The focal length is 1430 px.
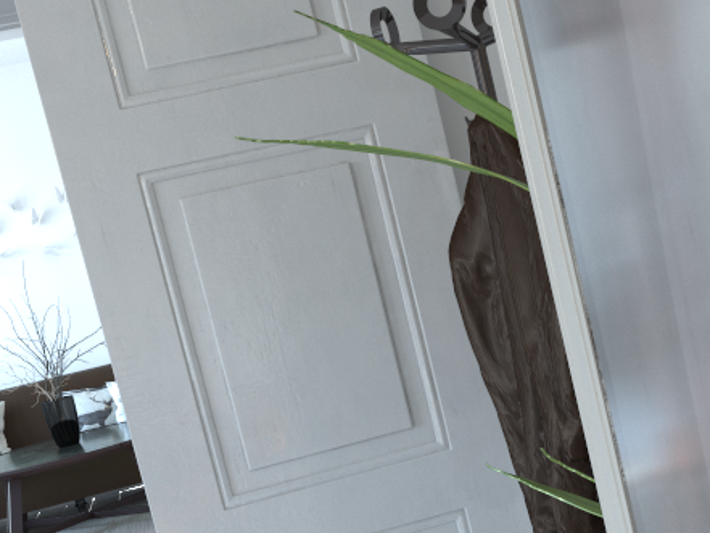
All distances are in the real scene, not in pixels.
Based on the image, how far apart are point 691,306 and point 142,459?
136cm

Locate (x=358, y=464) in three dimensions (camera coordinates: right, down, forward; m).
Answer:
(0.01, 0.36, 2.59)

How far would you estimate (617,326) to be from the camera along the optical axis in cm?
344

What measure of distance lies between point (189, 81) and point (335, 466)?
72 centimetres

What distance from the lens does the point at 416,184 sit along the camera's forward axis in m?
2.60

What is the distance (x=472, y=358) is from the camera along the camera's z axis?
2.61m

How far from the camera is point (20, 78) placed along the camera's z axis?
9482 millimetres

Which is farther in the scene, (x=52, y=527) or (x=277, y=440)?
(x=52, y=527)

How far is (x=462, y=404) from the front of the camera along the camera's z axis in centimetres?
261

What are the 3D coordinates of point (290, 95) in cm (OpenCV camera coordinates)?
(-11, -30, 257)

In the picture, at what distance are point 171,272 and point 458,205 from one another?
523 mm

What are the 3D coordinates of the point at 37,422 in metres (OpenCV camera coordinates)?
(-1.97, 0.99, 9.19)

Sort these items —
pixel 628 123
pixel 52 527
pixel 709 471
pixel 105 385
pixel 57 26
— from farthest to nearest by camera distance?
pixel 105 385, pixel 52 527, pixel 628 123, pixel 709 471, pixel 57 26

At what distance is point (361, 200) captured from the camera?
2597 millimetres

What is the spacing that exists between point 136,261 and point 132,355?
162 mm

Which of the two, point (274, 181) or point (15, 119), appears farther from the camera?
point (15, 119)

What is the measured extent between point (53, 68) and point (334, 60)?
47 centimetres

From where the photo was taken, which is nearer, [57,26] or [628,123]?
[57,26]

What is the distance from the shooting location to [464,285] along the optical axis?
2311 millimetres

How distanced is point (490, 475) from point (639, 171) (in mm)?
1079

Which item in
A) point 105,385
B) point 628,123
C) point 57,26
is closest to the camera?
point 57,26

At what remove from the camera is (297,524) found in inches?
101

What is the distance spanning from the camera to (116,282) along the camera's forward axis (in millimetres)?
2533
